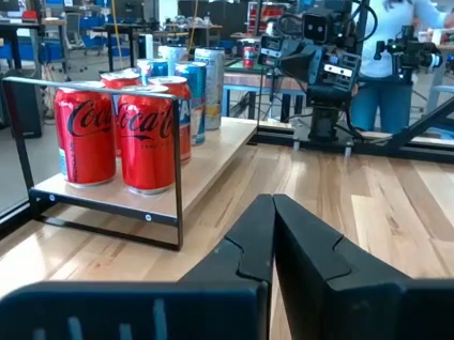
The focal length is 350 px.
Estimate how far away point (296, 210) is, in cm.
9.2
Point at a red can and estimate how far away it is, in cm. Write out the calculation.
Position in the image: (84, 110)
Edge pixels: (58, 136), (112, 131)
Apparent size = sqrt((112 - 58)^2 + (136 - 131)^2) = 54 px
Real size: about 6.2 cm
Distance from the camera = focal length * real size / apparent size = 350 * 6.2 / 54 = 40.2 cm
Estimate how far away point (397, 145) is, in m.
0.725
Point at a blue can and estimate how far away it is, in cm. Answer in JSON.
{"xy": [191, 71], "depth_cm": 56.5}
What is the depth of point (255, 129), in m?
0.732
